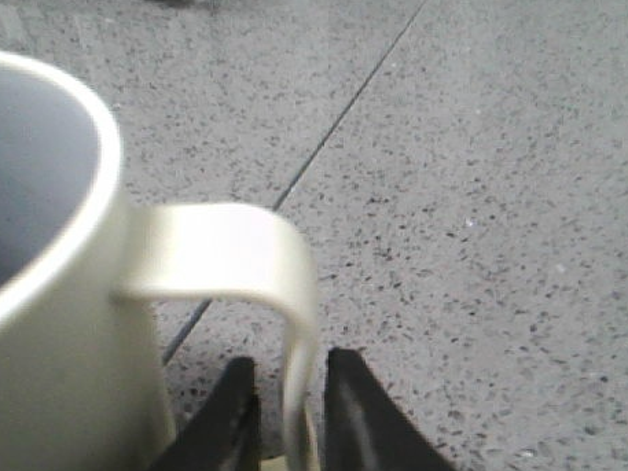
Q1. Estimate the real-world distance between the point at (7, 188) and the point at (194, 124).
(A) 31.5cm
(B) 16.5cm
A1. (B) 16.5cm

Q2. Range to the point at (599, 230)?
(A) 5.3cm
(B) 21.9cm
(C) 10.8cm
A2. (B) 21.9cm

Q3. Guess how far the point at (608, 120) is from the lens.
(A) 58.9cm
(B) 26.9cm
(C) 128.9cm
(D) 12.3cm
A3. (B) 26.9cm

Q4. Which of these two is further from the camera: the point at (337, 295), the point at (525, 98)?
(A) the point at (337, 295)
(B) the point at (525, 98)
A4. (B) the point at (525, 98)

